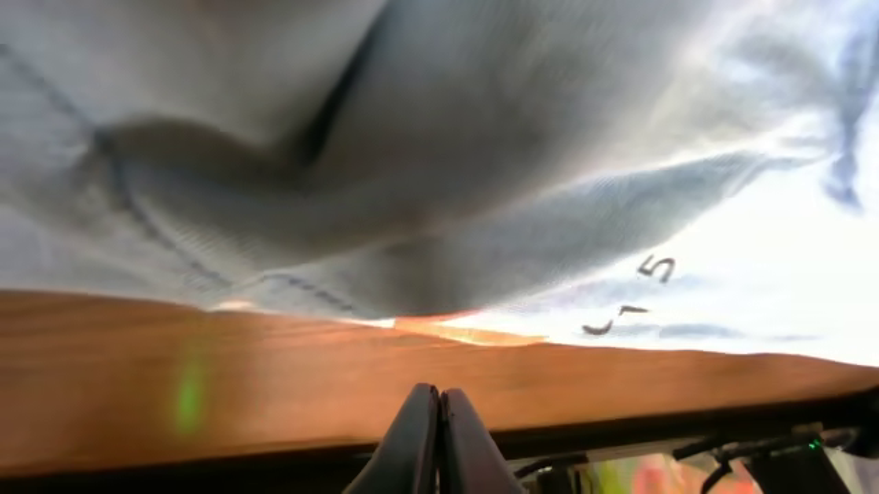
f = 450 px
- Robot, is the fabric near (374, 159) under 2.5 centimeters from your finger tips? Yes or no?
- no
